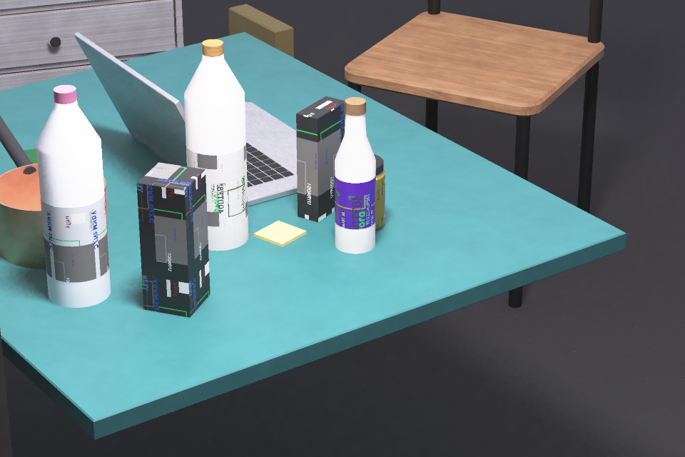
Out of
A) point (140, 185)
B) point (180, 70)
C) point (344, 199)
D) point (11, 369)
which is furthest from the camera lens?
point (11, 369)

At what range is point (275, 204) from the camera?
9.442ft

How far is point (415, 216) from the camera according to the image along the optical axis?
284.1 centimetres

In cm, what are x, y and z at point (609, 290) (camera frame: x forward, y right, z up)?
(391.6, 56.7, -13.2)

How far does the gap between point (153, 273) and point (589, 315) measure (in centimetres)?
149.8

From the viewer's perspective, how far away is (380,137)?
122.46 inches

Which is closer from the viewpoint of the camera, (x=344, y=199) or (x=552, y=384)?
(x=344, y=199)

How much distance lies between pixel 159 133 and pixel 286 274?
15.78 inches

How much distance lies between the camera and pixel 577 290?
3.916 metres

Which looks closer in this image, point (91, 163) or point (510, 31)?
point (91, 163)

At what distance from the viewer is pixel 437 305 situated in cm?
260.6

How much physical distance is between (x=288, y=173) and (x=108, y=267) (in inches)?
17.81

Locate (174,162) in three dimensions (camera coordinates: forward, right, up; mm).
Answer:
(2977, -271, 106)

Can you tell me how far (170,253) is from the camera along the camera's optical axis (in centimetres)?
251.9

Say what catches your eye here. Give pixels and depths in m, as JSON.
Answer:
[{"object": "box", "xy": [173, 239], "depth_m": 2.507}]

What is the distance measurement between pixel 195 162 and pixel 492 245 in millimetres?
459

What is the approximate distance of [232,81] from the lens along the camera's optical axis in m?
2.649

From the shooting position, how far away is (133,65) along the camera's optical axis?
3.409 metres
